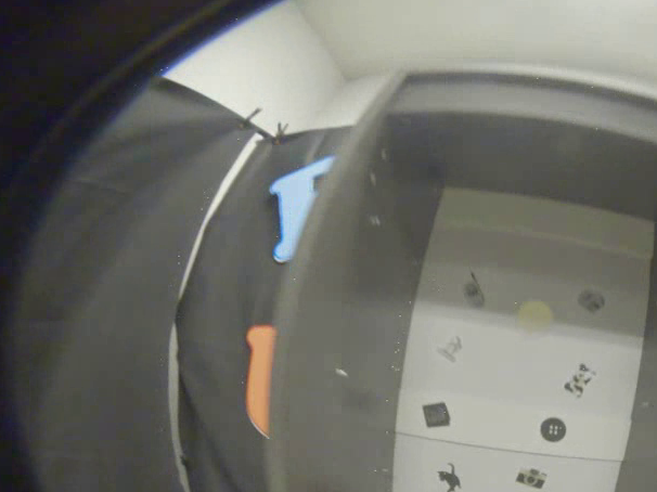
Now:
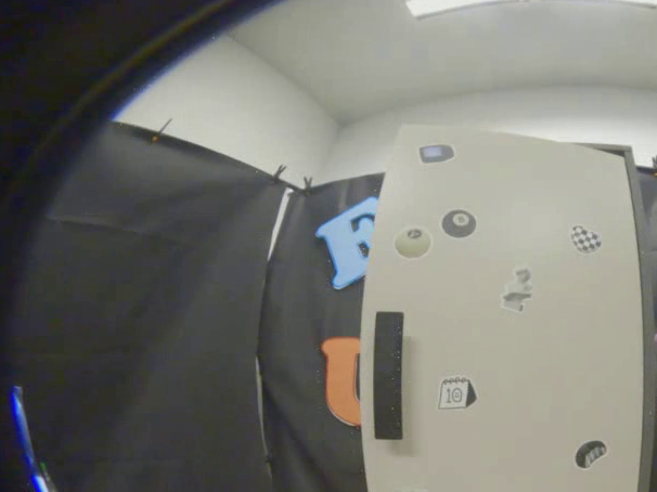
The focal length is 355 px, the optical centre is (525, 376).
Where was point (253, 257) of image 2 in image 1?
[194, 212]
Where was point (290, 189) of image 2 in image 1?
[259, 135]
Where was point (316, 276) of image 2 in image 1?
[257, 243]
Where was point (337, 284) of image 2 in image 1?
[279, 255]
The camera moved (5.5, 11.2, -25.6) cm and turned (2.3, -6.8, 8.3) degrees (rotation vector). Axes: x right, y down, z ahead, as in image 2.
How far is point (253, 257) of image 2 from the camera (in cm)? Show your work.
Same point in image 1: (194, 212)
Lens distortion: too large to triangulate
Depth by eye ≈ 84.8 cm
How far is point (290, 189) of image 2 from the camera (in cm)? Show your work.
Same point in image 1: (259, 135)
Lens distortion: too large to triangulate
Depth by eye ≈ 95.0 cm
